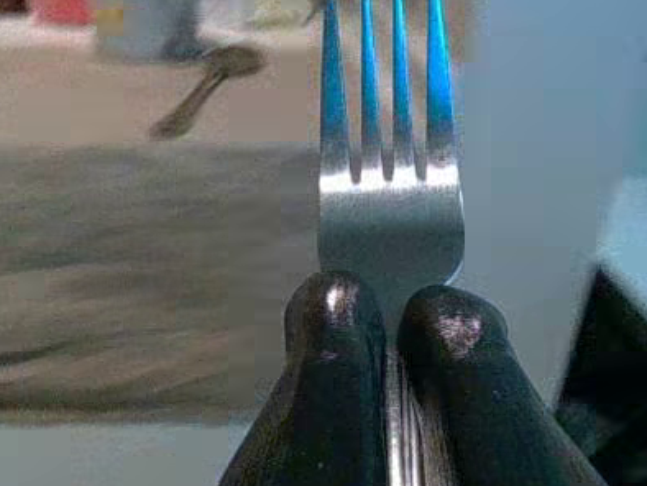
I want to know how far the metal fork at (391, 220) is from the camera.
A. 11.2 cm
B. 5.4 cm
A

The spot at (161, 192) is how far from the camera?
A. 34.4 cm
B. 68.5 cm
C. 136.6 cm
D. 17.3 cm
A

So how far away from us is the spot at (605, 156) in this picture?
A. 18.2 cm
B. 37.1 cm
B

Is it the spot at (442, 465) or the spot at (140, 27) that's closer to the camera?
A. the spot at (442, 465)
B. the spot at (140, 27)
A

